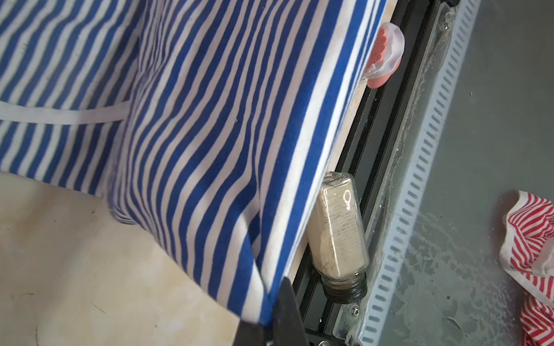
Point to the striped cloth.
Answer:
(212, 88)

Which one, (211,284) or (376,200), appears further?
(376,200)

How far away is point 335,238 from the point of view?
0.766 ft

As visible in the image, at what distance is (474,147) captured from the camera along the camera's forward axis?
37.7 cm

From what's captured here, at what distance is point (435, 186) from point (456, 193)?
0.043 metres

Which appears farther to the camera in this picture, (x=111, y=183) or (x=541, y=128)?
(x=541, y=128)

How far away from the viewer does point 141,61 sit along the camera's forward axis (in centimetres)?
18.3

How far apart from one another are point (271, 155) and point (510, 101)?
0.502 m

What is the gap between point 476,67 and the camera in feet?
1.217

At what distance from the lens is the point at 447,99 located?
347mm

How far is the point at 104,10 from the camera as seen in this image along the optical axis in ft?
0.594

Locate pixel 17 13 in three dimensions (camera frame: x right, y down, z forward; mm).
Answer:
(-177, -102, 160)

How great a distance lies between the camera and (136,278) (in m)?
0.206

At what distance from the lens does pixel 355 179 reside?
29.2 cm

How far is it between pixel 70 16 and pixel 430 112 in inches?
15.00

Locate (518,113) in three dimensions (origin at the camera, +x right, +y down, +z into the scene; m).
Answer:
(0.378, -0.088, 0.421)

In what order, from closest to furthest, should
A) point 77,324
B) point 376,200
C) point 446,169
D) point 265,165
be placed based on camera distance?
point 265,165
point 77,324
point 376,200
point 446,169
